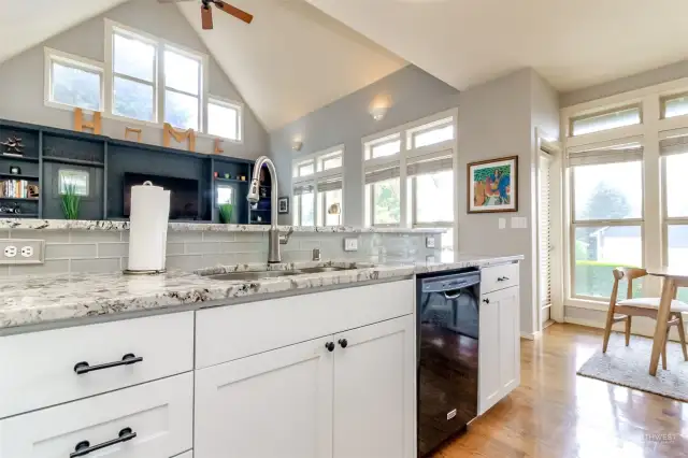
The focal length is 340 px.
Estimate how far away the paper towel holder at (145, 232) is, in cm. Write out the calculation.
Edge pixels: (150, 181), (144, 273)
Actual size ≈ 31.9 cm
Apparent size = sqrt((150 - 144)^2 + (273 - 181)^2) = 92 px
Depth = focal length * actual size / apparent size = 340 * 31.9 / 92 = 117.9 cm
